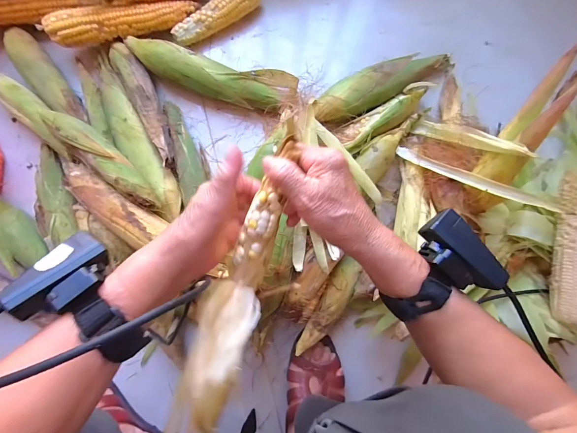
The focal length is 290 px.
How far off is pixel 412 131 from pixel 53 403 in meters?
0.512

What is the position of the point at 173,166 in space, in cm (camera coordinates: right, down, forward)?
(-17.7, -7.7, 44.5)

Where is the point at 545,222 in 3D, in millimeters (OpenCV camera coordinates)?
(345, 8, 391)

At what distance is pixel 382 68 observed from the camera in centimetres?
44.2

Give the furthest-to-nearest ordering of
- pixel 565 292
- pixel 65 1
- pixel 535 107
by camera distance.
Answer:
pixel 65 1
pixel 565 292
pixel 535 107

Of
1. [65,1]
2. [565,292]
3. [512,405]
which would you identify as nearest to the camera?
[512,405]

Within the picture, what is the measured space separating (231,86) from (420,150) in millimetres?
302

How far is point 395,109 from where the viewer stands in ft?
1.459

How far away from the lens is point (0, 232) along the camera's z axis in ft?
1.365

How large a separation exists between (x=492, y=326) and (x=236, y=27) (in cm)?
52.9

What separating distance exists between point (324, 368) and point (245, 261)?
26.3cm

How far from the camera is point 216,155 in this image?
480 mm

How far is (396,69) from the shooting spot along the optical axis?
0.441m

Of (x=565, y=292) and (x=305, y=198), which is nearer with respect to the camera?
(x=305, y=198)

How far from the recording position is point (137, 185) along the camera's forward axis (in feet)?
1.281

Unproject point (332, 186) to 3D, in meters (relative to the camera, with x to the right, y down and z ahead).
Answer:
(0.035, -0.024, 0.233)

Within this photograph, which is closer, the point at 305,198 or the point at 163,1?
the point at 305,198

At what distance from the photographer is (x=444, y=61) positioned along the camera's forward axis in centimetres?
47.0

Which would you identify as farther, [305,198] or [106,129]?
[106,129]

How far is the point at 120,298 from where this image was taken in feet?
0.715

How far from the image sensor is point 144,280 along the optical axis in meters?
0.228

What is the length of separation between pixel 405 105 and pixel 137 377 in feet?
1.984

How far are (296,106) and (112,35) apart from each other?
29.6cm
